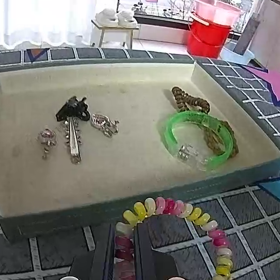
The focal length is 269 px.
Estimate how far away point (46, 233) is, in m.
0.19
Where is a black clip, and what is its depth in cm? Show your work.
Location: (72, 111)
Edge pixels: (59, 109), (87, 108)
Size in pixels = √((87 − 59)² + (109 − 108)²) = 28 px
Real size ≈ 3.0 cm
Depth = focal length × real size ÷ size in pixels = 269 × 3.0 ÷ 28 = 28.8 cm
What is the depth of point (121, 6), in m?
1.76
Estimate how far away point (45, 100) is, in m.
0.30
